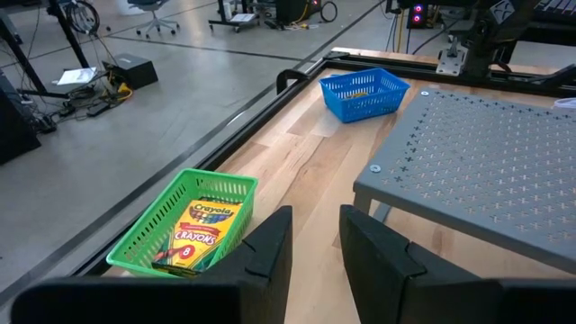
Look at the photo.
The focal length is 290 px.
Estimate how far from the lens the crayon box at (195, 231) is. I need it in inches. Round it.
14 inches

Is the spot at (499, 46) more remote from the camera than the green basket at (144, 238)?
Yes

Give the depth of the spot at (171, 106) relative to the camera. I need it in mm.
2575 millimetres

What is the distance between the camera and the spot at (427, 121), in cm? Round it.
30 centimetres

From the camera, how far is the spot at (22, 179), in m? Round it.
1.90 metres

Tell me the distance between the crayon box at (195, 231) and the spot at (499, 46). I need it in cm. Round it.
69 centimetres

